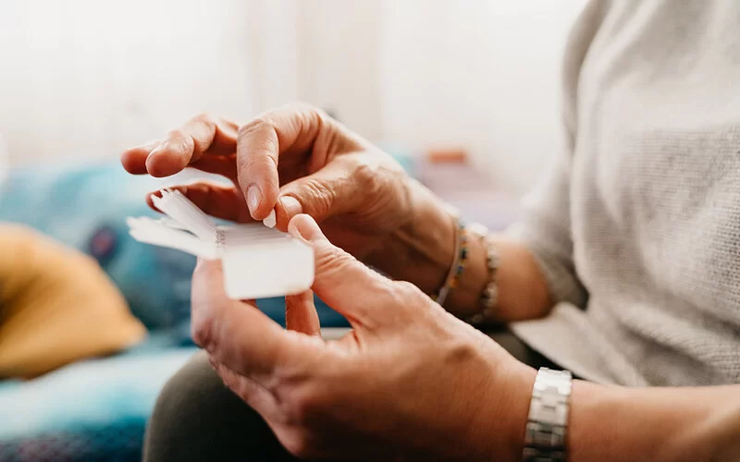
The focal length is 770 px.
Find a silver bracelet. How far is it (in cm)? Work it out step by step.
Location: (491, 279)
Edges: (486, 319), (487, 228)
Span in pixels = sqrt((487 - 486)^2 + (319 - 228)^2) = 91 px
Actual span ≈ 5.2 cm
Depth = focal length * actual span / span in pixels = 770 * 5.2 / 91 = 44.0 cm
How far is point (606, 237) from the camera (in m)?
0.41
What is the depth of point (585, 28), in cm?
42.4
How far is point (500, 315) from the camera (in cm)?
44.3
